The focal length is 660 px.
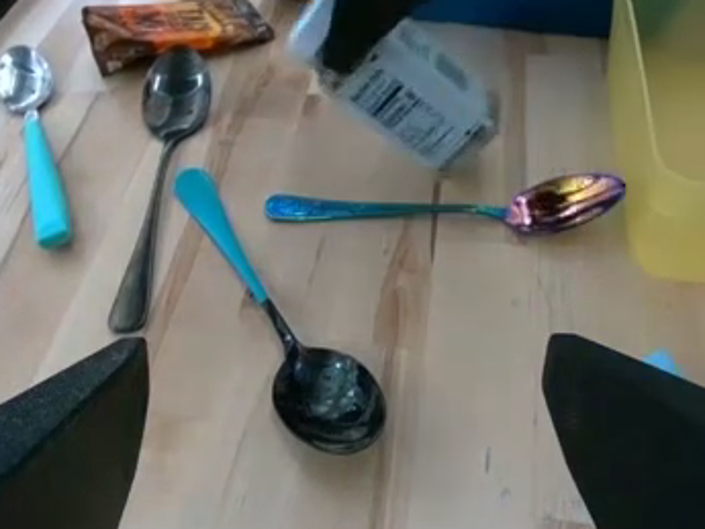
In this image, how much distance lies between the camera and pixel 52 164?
372 millimetres

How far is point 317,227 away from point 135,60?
0.203m

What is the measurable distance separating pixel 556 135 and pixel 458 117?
85mm

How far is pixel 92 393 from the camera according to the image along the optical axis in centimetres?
8.1

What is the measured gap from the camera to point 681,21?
399 millimetres

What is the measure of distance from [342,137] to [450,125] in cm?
8.3

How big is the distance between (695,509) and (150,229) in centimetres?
31.3

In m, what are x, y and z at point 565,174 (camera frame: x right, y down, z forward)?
(0.110, -0.047, 0.358)

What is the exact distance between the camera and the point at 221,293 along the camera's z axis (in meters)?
0.321

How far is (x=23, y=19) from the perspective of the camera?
0.500 m

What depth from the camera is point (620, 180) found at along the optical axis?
12.60 inches

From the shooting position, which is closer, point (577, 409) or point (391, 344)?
point (577, 409)

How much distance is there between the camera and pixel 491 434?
0.889ft

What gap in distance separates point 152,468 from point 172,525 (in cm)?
2.6

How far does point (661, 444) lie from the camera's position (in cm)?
8.2

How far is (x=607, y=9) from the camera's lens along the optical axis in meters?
0.416

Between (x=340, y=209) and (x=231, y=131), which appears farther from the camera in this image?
(x=231, y=131)

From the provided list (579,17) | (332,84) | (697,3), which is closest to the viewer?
(332,84)

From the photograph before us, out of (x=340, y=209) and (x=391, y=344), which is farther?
(x=340, y=209)

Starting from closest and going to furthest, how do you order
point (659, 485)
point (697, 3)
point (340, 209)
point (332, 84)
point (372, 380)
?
1. point (659, 485)
2. point (372, 380)
3. point (332, 84)
4. point (340, 209)
5. point (697, 3)

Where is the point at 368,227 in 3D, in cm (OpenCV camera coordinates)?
(0.7, -1.9, 34.2)

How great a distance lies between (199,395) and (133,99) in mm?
229

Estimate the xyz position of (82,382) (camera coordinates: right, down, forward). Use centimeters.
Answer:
(-3.5, 1.5, 8.4)
